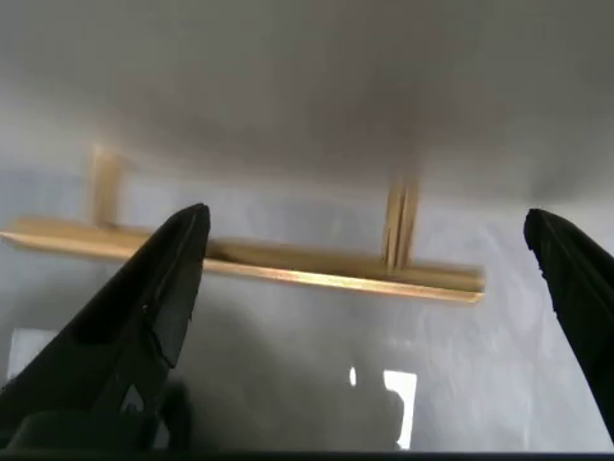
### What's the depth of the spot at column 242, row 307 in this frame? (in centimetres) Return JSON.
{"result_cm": 58.9}

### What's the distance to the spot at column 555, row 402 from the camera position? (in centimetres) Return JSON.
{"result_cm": 53.2}

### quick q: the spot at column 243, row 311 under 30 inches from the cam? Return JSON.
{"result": true}

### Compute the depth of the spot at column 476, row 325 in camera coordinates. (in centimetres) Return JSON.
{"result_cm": 54.3}

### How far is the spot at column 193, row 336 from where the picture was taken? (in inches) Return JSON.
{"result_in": 23.7}

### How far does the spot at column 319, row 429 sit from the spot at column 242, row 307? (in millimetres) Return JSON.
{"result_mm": 200}

